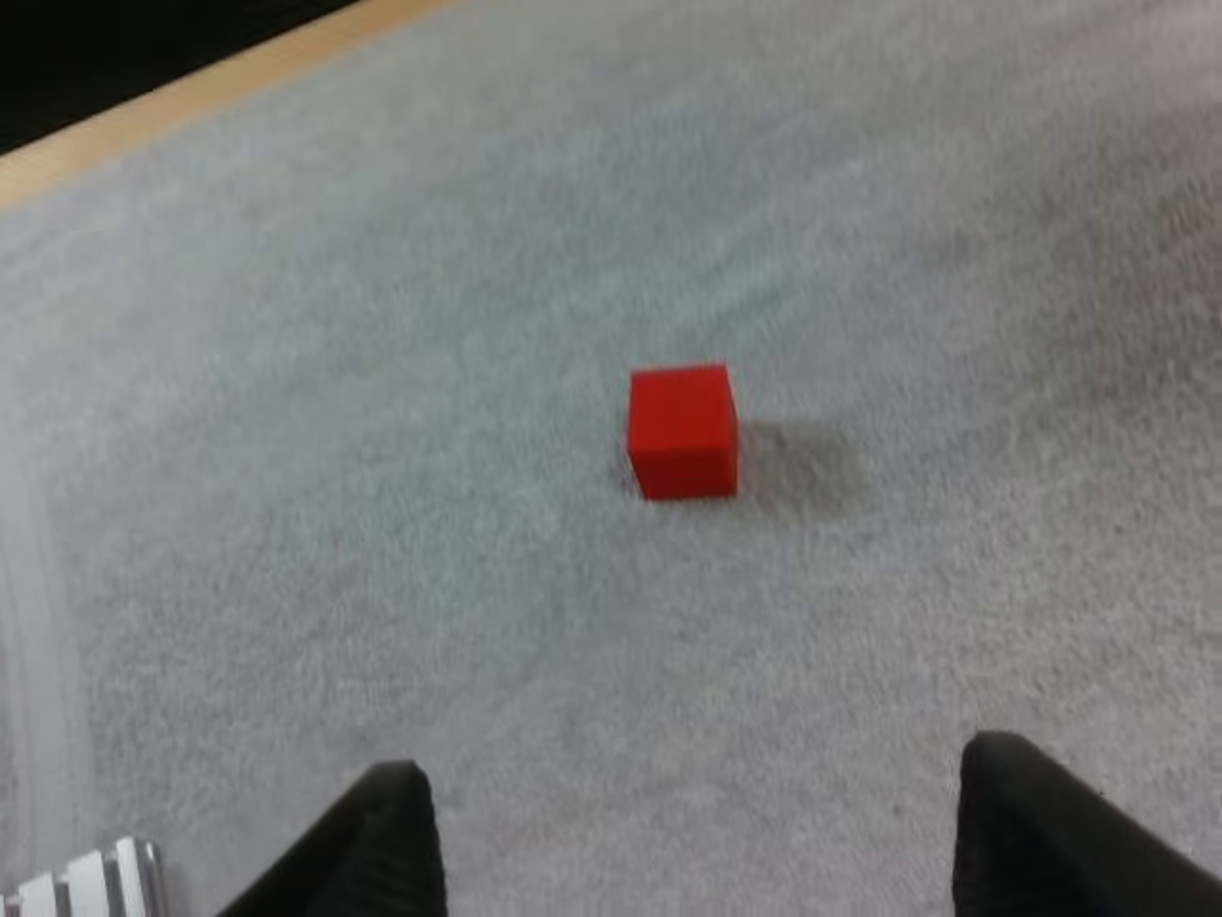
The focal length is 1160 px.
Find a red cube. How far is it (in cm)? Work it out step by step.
Location: (680, 409)
Opposite edges: (682, 367), (682, 497)
Span in the image = 497 - 367 = 130 px
True span ~ 5.2 cm
Depth = focal length * true span / span in the image = 1160 * 5.2 / 130 = 46.4 cm
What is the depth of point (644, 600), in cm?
45.7
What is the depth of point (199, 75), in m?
0.686
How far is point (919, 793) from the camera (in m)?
0.399
